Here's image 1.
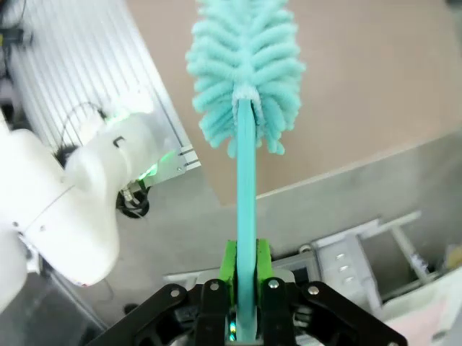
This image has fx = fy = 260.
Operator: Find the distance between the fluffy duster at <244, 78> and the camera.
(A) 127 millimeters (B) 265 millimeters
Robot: A
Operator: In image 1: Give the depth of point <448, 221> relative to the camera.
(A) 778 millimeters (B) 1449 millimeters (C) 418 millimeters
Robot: B
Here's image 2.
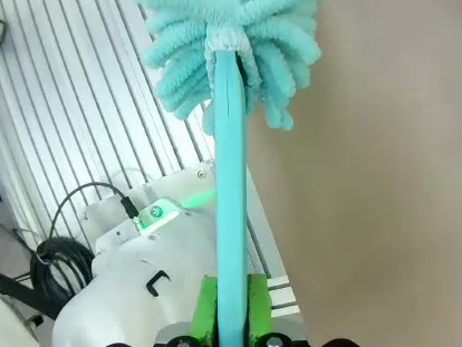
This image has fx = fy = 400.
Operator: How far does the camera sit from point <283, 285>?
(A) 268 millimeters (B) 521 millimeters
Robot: B
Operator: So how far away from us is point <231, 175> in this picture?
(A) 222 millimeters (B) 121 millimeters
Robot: B
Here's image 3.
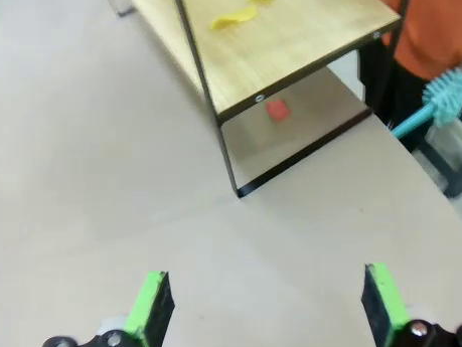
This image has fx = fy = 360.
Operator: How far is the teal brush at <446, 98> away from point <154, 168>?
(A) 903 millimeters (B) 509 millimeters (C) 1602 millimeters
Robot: B
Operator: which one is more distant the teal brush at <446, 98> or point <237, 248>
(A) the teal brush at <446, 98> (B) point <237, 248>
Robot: A
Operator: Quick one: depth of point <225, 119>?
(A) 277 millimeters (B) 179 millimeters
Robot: A
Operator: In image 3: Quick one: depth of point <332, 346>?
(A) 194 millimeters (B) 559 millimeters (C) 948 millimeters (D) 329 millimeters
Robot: D
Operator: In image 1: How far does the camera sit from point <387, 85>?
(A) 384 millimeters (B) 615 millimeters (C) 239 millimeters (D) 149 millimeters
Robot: A
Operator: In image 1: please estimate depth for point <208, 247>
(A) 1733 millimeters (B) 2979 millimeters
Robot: A
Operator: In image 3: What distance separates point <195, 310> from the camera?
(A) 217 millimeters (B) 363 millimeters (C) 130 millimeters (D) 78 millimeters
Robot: B
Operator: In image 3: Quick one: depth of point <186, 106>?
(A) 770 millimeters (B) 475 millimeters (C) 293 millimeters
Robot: B
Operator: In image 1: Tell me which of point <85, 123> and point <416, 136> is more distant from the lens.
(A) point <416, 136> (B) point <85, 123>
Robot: B
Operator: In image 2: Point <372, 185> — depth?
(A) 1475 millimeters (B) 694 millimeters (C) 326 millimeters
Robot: C
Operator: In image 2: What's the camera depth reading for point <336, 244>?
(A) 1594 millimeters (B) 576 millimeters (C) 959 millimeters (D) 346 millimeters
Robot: D
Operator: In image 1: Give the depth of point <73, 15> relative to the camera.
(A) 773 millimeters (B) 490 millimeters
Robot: B
